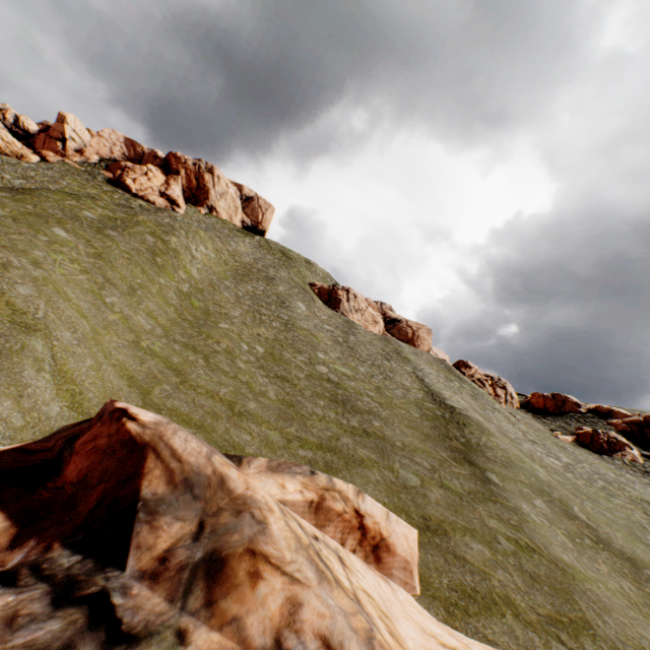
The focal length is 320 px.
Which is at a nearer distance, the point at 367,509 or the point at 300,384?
the point at 367,509

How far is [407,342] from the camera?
57.3 m

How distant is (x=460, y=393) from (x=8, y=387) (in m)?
39.5

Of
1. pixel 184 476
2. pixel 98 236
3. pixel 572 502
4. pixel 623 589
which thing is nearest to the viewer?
pixel 184 476

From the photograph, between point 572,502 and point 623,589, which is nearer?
point 623,589

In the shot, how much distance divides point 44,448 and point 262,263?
52.5 meters

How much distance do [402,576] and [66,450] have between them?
391 inches

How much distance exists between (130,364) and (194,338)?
7028 mm

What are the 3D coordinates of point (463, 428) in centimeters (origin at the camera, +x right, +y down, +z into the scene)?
(1090, 811, 2556)

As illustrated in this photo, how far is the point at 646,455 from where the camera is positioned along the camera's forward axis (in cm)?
4144

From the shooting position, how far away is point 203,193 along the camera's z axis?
67.9 metres

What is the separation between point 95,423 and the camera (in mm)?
7605

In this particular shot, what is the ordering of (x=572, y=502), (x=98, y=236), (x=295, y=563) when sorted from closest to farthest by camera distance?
1. (x=295, y=563)
2. (x=572, y=502)
3. (x=98, y=236)

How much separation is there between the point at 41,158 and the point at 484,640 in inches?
2876

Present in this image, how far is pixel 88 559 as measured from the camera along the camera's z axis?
18.1 feet

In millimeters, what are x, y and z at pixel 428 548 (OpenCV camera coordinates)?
(3858, 8382, 12164)

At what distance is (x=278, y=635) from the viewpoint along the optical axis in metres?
4.76

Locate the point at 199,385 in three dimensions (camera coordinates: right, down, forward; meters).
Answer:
(-6.54, 3.15, 16.95)

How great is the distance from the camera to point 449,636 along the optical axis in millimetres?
7672

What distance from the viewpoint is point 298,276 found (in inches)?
2603

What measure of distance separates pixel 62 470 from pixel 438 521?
44.4 ft

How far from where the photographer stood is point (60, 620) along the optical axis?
14.2 ft

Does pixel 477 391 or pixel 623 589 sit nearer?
pixel 623 589
